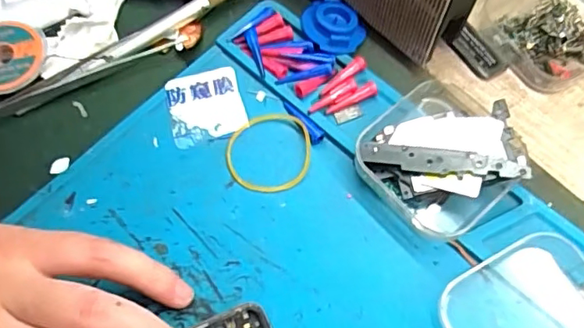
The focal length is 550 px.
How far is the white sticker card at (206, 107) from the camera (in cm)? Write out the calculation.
Opposite edges: (170, 117), (241, 97)
True size ≈ 3.7 cm
Size in the image = √((241 - 170)² + (117 - 97)²) = 74 px
Depth = focal length × true size / size in the image = 550 × 3.7 / 74 = 27.5 cm
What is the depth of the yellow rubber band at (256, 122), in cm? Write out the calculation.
Opposite edges: (224, 153), (311, 153)
True size ≈ 4.2 cm
Size in the image = 311 - 224 = 87 px
Depth = focal length × true size / size in the image = 550 × 4.2 / 87 = 26.6 cm
